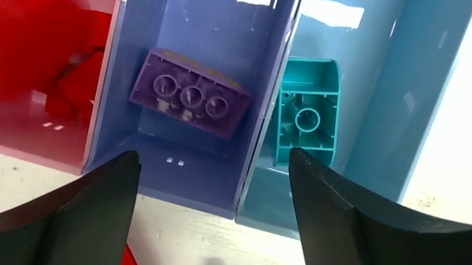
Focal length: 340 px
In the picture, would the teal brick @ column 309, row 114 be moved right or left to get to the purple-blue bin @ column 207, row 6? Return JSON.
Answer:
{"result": "left"}
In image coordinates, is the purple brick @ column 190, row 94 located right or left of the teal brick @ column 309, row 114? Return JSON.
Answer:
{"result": "left"}
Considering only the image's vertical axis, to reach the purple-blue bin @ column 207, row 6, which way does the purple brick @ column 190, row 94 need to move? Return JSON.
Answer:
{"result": "up"}
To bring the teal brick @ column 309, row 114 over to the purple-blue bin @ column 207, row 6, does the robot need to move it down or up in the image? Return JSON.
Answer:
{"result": "up"}
